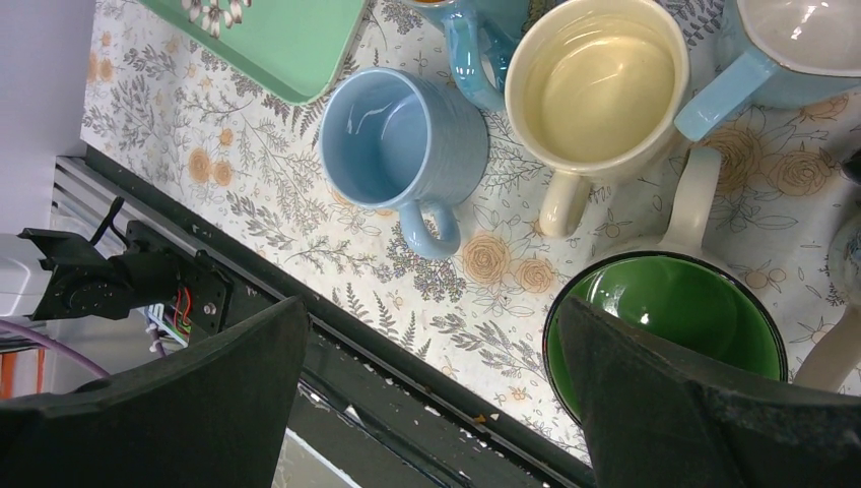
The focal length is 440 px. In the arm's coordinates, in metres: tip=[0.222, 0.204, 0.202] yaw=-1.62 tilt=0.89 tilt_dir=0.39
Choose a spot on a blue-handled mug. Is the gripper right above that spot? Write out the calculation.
Blue-handled mug: at (482, 25)
Going straight down, the gripper lands at: (561, 250)
Error right in the image ≈ -0.026 m
Error up in the image ≈ 0.134 m
Image right, in the arm's axes = (cos(yaw), sin(yaw)) = (cos(-1.62), sin(-1.62)) = (-0.049, -0.999)
Image up, in the arm's axes = (-sin(yaw), cos(yaw)) = (0.999, -0.049)
Move = error right * image right + error up * image up = -0.026 * (-0.049, -0.999) + 0.134 * (0.999, -0.049) = (0.135, 0.019) m
Target = tip + move = (0.222, 0.204) + (0.135, 0.019) = (0.357, 0.223) m
Distance to move = sqrt(0.135^2 + 0.019^2) = 0.136 m
Lined up (within 0.02 m)? 0.136 >= 0.02, so no
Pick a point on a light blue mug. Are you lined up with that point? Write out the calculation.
Light blue mug: at (404, 146)
Going straight down, the gripper lands at: (561, 250)
Error right in the image ≈ -0.128 m
Error up in the image ≈ 0.084 m
Image right, in the arm's axes = (cos(yaw), sin(yaw)) = (cos(-1.62), sin(-1.62)) = (-0.049, -0.999)
Image up, in the arm's axes = (-sin(yaw), cos(yaw)) = (0.999, -0.049)
Move = error right * image right + error up * image up = -0.128 * (-0.049, -0.999) + 0.084 * (0.999, -0.049) = (0.090, 0.124) m
Target = tip + move = (0.222, 0.204) + (0.090, 0.124) = (0.312, 0.328) m
Distance to move = sqrt(0.090^2 + 0.124^2) = 0.153 m
Lined up (within 0.02 m)? 0.153 >= 0.02, so no
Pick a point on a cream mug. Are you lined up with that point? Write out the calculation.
Cream mug: at (593, 112)
Going straight down, the gripper lands at: (561, 250)
Error right in the image ≈ 0.021 m
Error up in the image ≈ 0.097 m
Image right, in the arm's axes = (cos(yaw), sin(yaw)) = (cos(-1.62), sin(-1.62)) = (-0.049, -0.999)
Image up, in the arm's axes = (-sin(yaw), cos(yaw)) = (0.999, -0.049)
Move = error right * image right + error up * image up = 0.021 * (-0.049, -0.999) + 0.097 * (0.999, -0.049) = (0.096, -0.026) m
Target = tip + move = (0.222, 0.204) + (0.096, -0.026) = (0.318, 0.178) m
Distance to move = sqrt(0.096^2 + (-0.026)^2) = 0.099 m
Lined up (within 0.02 m)? 0.099 >= 0.02, so no
